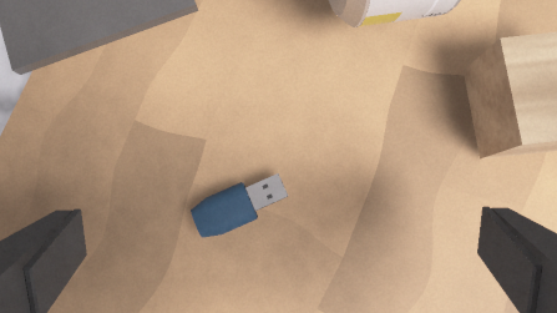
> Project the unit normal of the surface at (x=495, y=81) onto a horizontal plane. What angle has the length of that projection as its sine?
approx. 90°
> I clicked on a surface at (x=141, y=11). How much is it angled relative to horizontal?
approx. 0°
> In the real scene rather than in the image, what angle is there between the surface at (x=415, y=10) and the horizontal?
approx. 85°
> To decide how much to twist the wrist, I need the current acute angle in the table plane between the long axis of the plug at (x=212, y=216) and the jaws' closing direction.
approx. 23°
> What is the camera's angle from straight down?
approx. 8°
